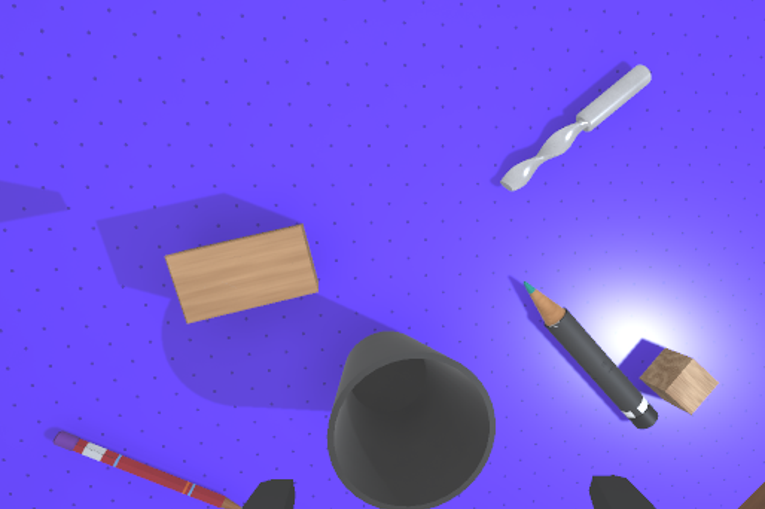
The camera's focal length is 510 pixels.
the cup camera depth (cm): 30.2
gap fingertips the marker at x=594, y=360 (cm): 22.2
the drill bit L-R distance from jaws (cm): 9.5 right
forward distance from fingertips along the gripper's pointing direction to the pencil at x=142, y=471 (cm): 12.2
